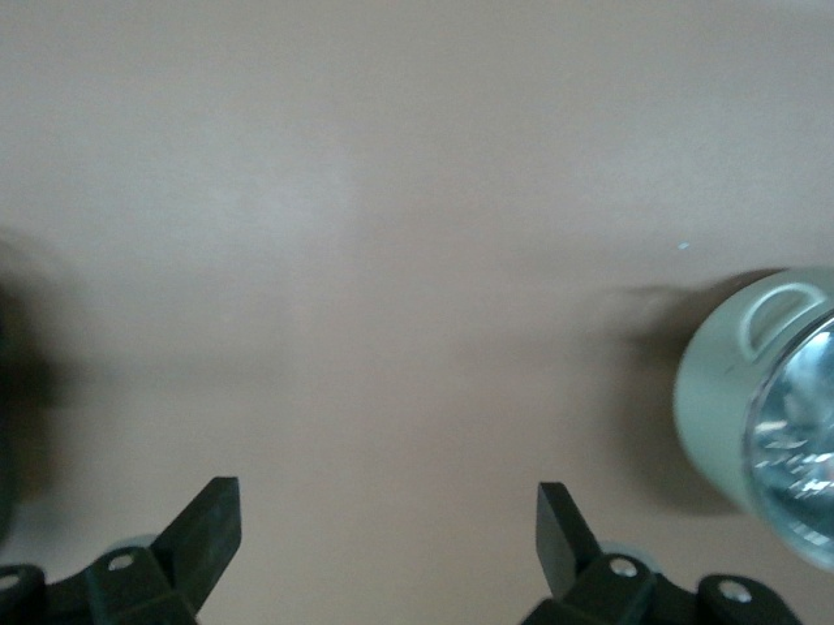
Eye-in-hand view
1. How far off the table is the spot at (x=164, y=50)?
0.0 centimeters
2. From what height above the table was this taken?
51.2 centimeters
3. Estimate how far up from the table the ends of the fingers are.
36.1 centimeters
